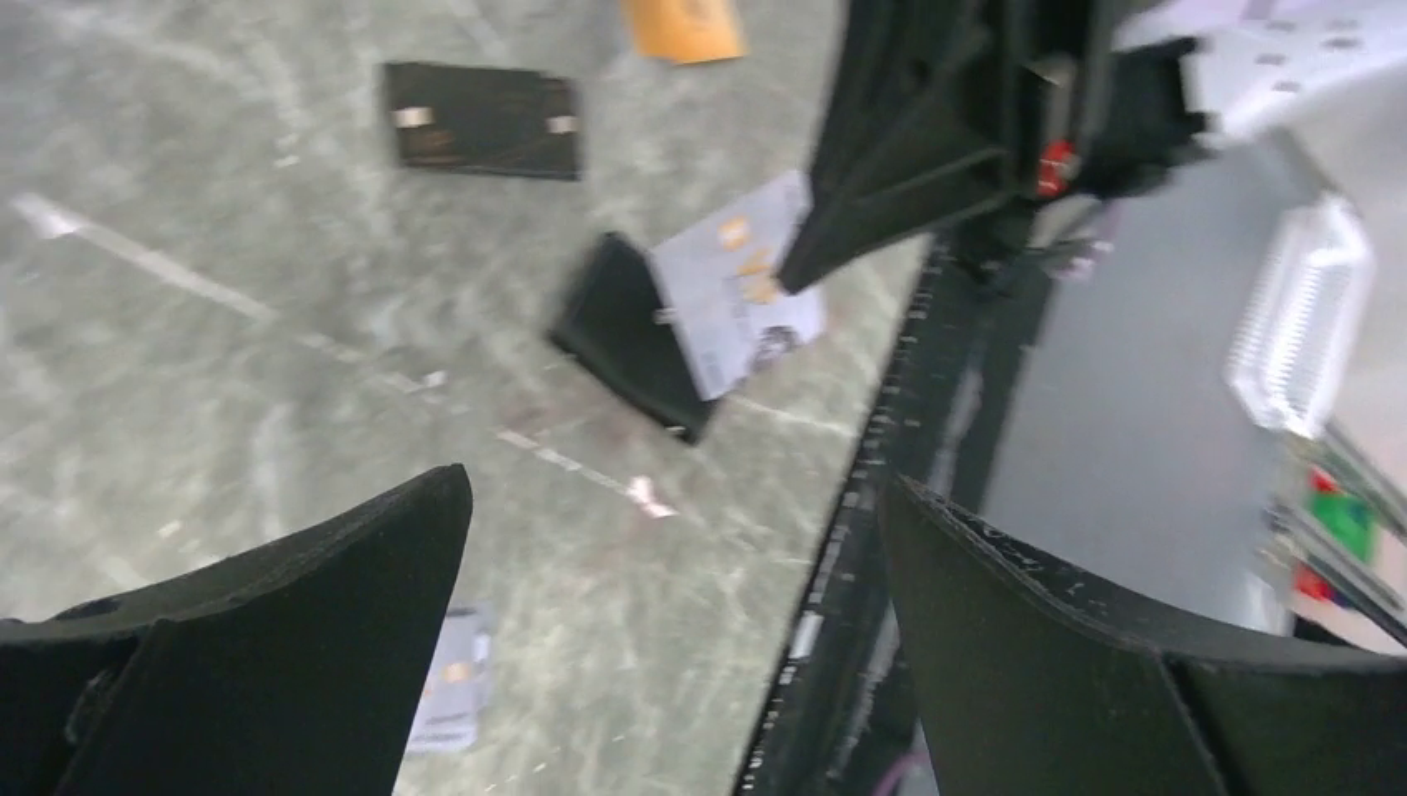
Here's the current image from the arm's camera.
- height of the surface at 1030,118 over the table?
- 9.7 inches
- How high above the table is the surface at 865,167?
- 8.6 inches
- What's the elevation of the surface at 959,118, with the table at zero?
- 9.1 inches
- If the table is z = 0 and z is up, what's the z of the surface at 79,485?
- 0.0 inches
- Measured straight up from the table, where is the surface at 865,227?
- 7.9 inches
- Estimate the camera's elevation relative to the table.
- 15.0 inches
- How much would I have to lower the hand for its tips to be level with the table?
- 9.6 inches
